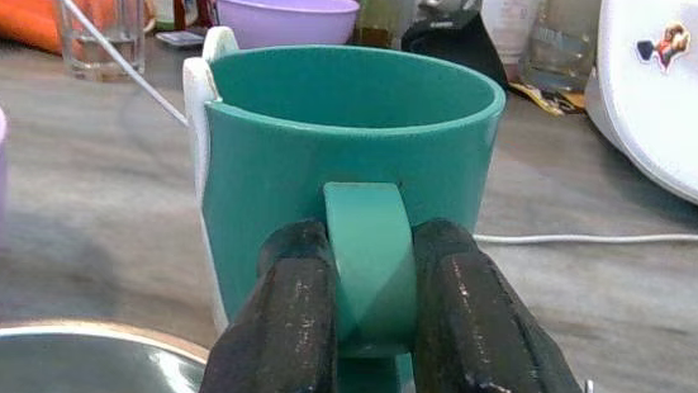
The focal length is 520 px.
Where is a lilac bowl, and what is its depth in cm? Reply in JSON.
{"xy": [283, 25], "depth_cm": 44.1}
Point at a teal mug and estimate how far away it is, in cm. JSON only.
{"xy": [368, 141], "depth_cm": 10.3}
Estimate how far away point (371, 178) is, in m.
0.106
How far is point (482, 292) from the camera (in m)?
0.071
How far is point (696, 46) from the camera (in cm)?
30.5
